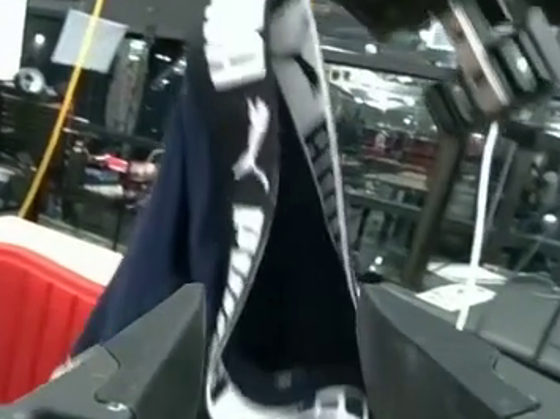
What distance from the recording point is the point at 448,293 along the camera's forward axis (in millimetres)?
1026

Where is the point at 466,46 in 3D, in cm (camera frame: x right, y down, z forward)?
(8.0, -7.1, 23.5)

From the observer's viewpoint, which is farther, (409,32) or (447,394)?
(409,32)

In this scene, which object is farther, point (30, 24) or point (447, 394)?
point (30, 24)

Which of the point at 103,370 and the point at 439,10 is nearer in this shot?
the point at 103,370

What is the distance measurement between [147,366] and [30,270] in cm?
45.4

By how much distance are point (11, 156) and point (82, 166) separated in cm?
32.0

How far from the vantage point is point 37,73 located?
2.180m

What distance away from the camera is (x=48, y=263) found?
0.474m

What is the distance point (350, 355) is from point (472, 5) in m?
0.158

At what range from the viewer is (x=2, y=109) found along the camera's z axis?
219.5 cm

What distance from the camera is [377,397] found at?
3.64 inches

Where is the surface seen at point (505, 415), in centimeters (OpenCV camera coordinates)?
(2.5, 2.3, 5.9)

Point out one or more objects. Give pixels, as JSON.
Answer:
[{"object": "dangling garment", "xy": [256, 248]}]

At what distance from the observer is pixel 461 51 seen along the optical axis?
0.780ft

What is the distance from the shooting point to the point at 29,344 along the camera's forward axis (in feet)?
1.535

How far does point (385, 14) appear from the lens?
0.791 feet
